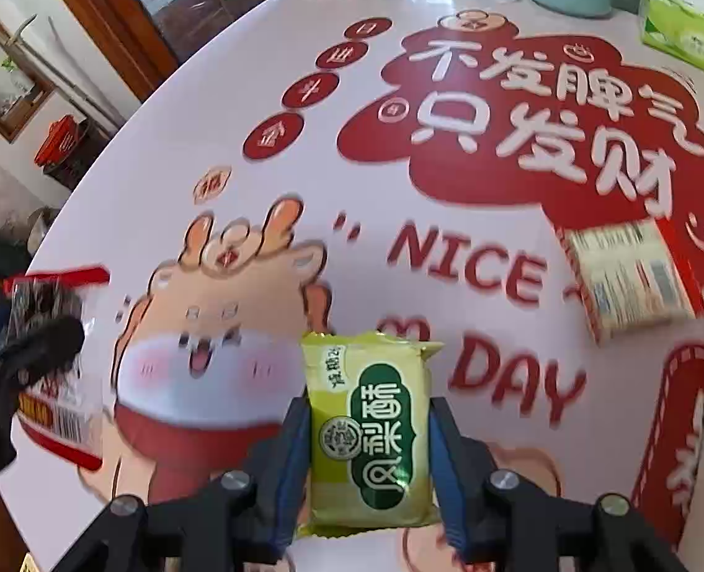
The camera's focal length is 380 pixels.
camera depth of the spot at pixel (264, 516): 6.4 centimetres.
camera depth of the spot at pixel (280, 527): 6.3 centimetres.
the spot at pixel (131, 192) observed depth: 34.4 centimetres.
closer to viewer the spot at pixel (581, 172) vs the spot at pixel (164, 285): The spot at pixel (581, 172).
